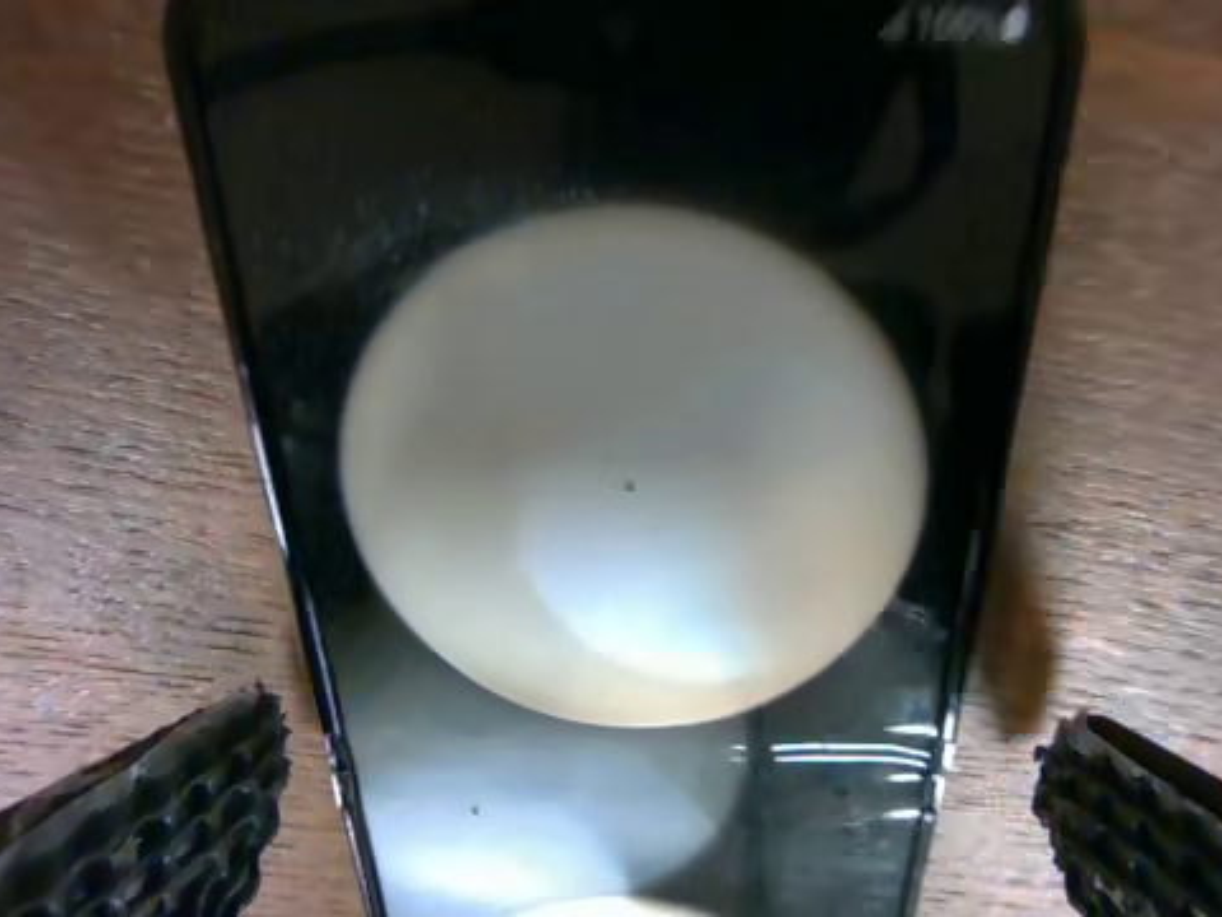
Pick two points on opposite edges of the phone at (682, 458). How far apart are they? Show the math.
Physical size ≈ 7.6 cm
Endpoints: (260, 458), (1004, 458)
Size in pixels = 1004 - 260 = 744 px
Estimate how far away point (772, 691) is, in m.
0.089
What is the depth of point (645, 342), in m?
0.073
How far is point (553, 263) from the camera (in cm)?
7.1
